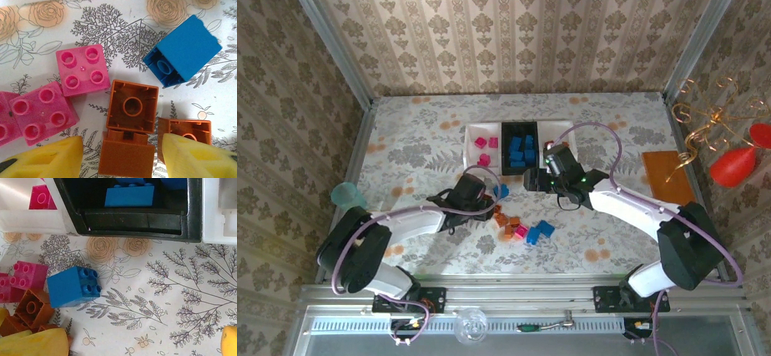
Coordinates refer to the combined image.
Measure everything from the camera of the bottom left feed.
[request] Checking: how far is the trays at (x=129, y=225) from the surface at (x=146, y=347)? In cm, please.
[reply] My estimate is 11.4cm.
[request] Between the trays at (x=129, y=225) and the surface at (x=27, y=202), how much farther out is the latter? In cm, please.
[reply] 10.5cm behind.
[request] From the camera's point of view, is the surface at (x=108, y=186) more than 10cm away? (yes/no)
[reply] yes
[request] What's the camera depth reading for the surface at (x=203, y=313)? In cm, please.
[reply] 18.1cm from the camera.
[request] Length of the straight line joining the surface at (x=203, y=313) and the surface at (x=182, y=272)? In cm, please.
[reply] Roughly 4.1cm in a straight line.
[request] In this picture, how far from the camera is the surface at (x=146, y=347)? In cm, please.
[reply] Around 20.1cm.
[request] Can you estimate how far the surface at (x=27, y=202) is from the surface at (x=108, y=186)? In cm, please.
[reply] roughly 12.4cm
